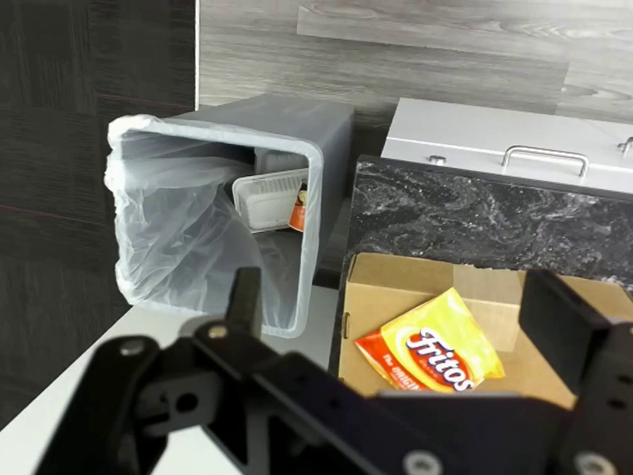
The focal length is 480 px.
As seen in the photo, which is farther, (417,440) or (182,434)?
(182,434)

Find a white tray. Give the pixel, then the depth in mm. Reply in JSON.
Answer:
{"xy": [270, 201], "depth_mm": 1196}

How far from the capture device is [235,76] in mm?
1519

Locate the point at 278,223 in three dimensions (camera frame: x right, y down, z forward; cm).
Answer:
(-9.7, -3.6, 123.3)

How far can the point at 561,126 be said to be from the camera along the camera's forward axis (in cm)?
108.9

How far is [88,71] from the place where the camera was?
160.2cm

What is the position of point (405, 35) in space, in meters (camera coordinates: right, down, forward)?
(0.257, -0.584, 1.405)

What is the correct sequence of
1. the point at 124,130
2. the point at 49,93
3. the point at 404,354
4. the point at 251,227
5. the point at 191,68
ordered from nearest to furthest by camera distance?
the point at 404,354, the point at 124,130, the point at 251,227, the point at 191,68, the point at 49,93

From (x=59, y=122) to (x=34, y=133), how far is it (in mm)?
128

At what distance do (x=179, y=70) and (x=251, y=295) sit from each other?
1553 millimetres

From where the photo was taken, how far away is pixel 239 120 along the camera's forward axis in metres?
0.953

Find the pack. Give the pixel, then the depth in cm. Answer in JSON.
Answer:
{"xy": [438, 339], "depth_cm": 54.3}

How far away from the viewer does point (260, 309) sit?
0.139 meters

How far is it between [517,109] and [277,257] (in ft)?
2.816

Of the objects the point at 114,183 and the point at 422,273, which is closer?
the point at 422,273

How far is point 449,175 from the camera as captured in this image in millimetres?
583

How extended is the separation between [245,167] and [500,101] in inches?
30.65

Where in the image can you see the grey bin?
[333,148]

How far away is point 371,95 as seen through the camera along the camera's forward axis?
4.855 feet

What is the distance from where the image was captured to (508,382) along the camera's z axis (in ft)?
1.858
